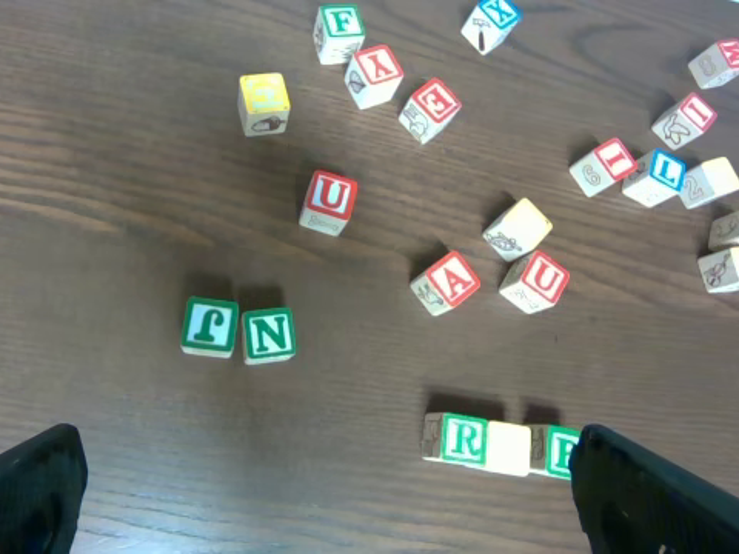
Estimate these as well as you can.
After a 19 inches push forward along its pointing axis, is the end effector still shy of the red-lettered cube at (445, 285)? (yes/no) -> No
How deep is the skewed yellow cube at (264, 99) relative to the fingertips, in the gripper's pointing direction (inches)? A rough figure will do. Digits only. -> 11
How much lateral travel brings the tool tip in line with the red-lettered cube at (445, 285) (inches)? A rough figure will do. Digits only. Count right as positive. -> +3
Left or right: which way must the jaws travel to line up with the skewed yellow cube at (264, 99)? -> left
